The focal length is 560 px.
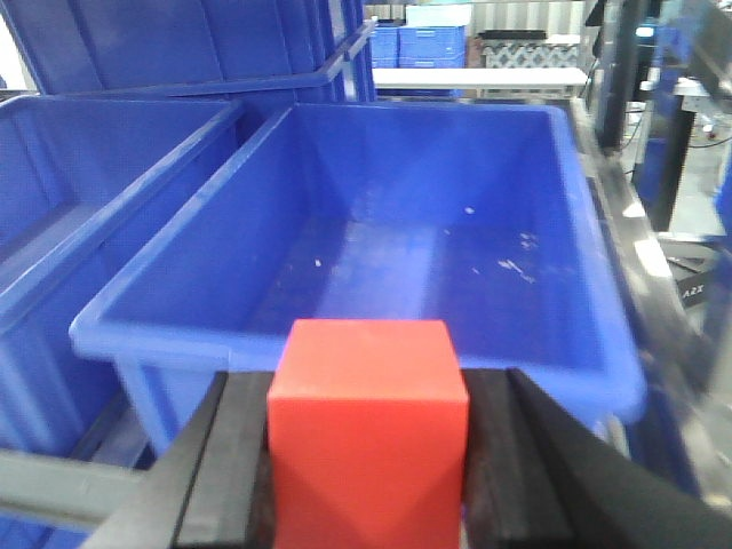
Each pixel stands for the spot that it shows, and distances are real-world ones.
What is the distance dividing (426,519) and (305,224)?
69.6cm

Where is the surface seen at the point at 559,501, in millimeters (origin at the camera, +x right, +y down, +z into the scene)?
(26, 33, 76)

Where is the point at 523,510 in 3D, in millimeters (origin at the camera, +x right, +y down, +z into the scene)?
(21, 33, 75)

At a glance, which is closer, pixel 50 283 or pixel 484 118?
pixel 50 283

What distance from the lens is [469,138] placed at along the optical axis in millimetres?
707

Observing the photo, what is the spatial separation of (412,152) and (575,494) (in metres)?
0.68

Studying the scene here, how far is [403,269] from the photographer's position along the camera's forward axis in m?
0.69

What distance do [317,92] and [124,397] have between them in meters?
0.44

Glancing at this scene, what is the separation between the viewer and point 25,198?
2.669ft

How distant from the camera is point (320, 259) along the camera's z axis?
0.72m

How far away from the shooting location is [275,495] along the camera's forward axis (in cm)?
9.4

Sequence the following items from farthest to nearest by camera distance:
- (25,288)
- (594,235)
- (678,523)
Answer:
(594,235), (25,288), (678,523)

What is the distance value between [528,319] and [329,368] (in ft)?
1.78

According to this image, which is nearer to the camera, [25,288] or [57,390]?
[25,288]

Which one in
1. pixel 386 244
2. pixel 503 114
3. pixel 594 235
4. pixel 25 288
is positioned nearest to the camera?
pixel 25 288

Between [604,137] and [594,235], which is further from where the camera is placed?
[604,137]

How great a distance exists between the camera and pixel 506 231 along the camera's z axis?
749 millimetres

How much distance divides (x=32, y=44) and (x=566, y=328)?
782 millimetres

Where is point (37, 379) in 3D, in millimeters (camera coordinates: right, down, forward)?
(-247, 94, 432)

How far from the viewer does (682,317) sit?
2.027 feet

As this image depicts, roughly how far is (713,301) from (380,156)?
16.41 inches

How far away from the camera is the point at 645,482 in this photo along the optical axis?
73 millimetres

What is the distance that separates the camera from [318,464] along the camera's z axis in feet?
0.31
